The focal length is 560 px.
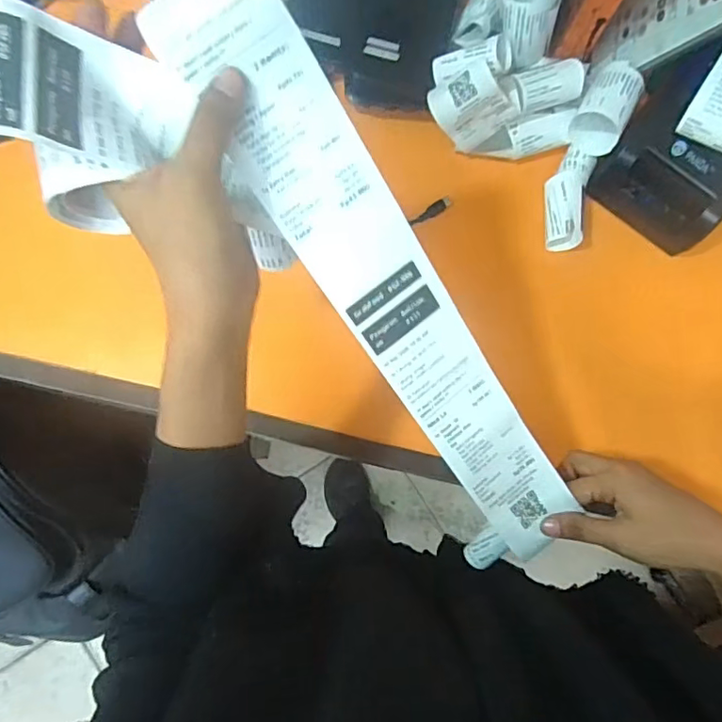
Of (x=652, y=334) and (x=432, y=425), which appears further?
(x=652, y=334)

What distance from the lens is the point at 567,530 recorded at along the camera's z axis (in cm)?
35.6

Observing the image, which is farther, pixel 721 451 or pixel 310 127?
pixel 721 451

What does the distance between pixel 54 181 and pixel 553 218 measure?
1.316ft

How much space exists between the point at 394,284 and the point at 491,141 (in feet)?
0.908

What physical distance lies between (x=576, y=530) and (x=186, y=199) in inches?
11.79

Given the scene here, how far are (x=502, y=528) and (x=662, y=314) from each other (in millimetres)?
281

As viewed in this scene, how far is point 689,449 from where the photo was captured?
485mm

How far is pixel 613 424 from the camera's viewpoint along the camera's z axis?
0.480 m

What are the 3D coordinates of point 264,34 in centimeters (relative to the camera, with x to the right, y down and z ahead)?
(-3.9, -13.3, 24.3)

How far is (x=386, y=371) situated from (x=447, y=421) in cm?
5.3

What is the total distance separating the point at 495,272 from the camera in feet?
1.707

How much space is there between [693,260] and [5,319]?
629mm

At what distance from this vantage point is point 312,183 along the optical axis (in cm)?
27.7

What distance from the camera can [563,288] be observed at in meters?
0.510

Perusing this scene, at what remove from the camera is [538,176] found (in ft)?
1.732

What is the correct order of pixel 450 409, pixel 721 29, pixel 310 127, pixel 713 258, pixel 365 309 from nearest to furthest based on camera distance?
1. pixel 310 127
2. pixel 365 309
3. pixel 450 409
4. pixel 721 29
5. pixel 713 258

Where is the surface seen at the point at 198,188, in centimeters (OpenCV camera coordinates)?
(-6.8, -7.1, 24.5)

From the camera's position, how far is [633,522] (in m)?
0.328

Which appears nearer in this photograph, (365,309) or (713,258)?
(365,309)

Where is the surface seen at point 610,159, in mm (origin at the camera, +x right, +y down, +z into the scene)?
(218, -172, 492)

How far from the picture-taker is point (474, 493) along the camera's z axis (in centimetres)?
35.2

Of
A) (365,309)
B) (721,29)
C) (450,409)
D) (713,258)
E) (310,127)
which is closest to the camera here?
(310,127)
